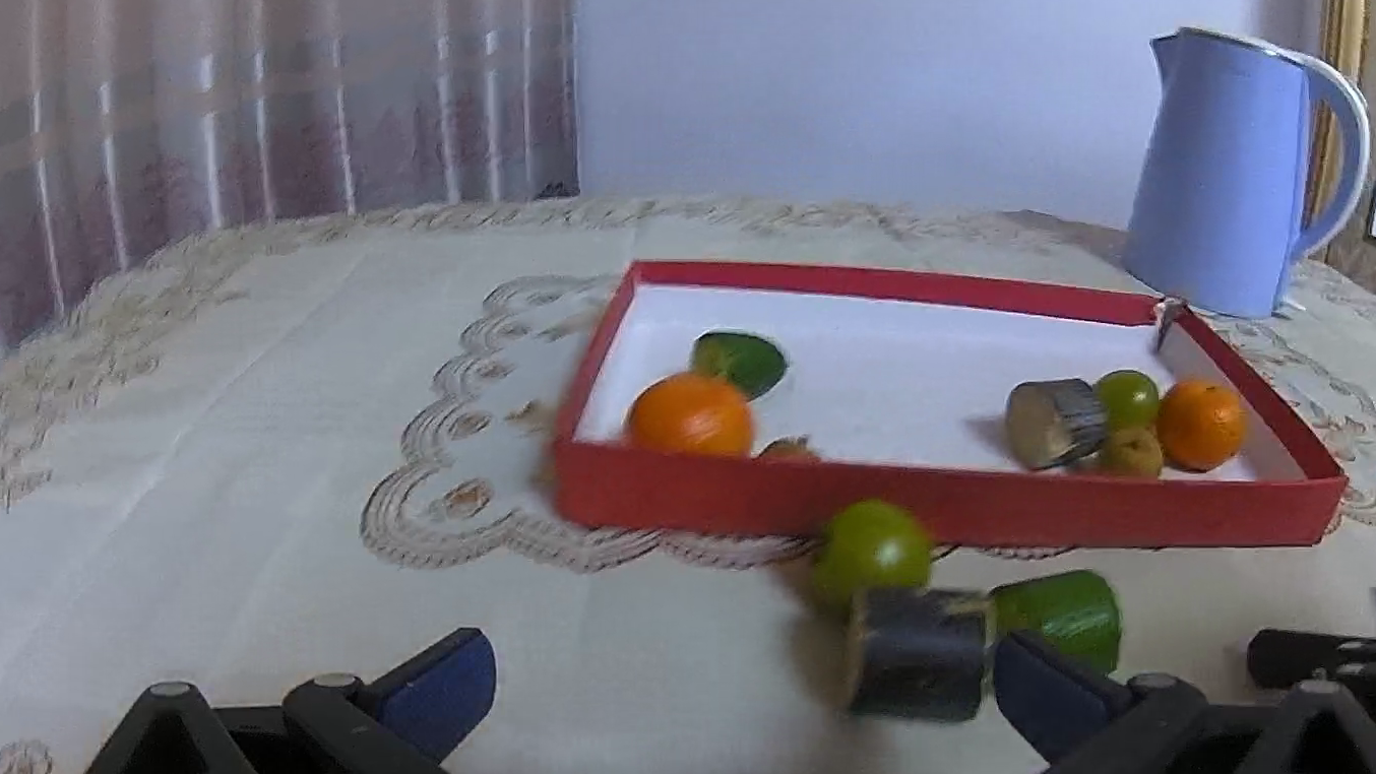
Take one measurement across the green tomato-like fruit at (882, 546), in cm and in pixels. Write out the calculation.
True span ≈ 3.5 cm
Endpoints: (812, 570), (925, 532)
Span in the image = sqrt((925 - 812)^2 + (570 - 532)^2) = 119 px
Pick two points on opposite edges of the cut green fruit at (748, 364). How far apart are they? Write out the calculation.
True span ≈ 3.9 cm
Endpoints: (697, 339), (779, 380)
Span in the image = sqrt((779 - 697)^2 + (380 - 339)^2) = 92 px
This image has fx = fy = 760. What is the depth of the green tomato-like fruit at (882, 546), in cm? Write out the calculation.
Distance from the camera = focal length * true span / span in the image = 760 * 3.5 / 119 = 22.4 cm
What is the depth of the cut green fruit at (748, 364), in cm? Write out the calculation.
Distance from the camera = focal length * true span / span in the image = 760 * 3.9 / 92 = 32.2 cm
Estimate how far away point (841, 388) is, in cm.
34.1
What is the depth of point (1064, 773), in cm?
7.1
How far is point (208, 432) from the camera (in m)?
0.285
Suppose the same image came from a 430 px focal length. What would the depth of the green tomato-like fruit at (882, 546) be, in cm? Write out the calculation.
Distance from the camera = focal length * true span / span in the image = 430 * 3.5 / 119 = 12.6 cm
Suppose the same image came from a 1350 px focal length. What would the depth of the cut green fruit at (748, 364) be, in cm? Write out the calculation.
Distance from the camera = focal length * true span / span in the image = 1350 * 3.9 / 92 = 57.2 cm
